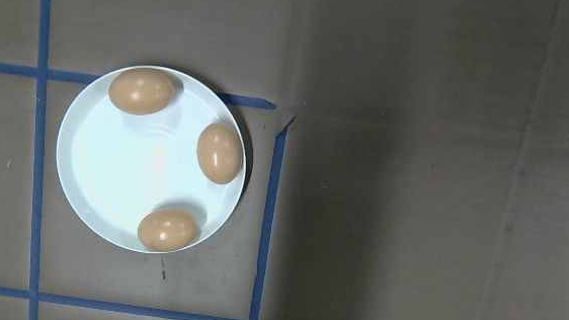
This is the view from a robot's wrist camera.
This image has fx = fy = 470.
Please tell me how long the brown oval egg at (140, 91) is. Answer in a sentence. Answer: A ruler laid along the brown oval egg at (140, 91) would read about 58 mm.
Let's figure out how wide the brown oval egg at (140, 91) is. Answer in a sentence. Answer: In reality, the brown oval egg at (140, 91) is 41 mm wide.
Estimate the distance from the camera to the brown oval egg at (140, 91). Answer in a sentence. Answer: The brown oval egg at (140, 91) is at a depth of 419 mm.
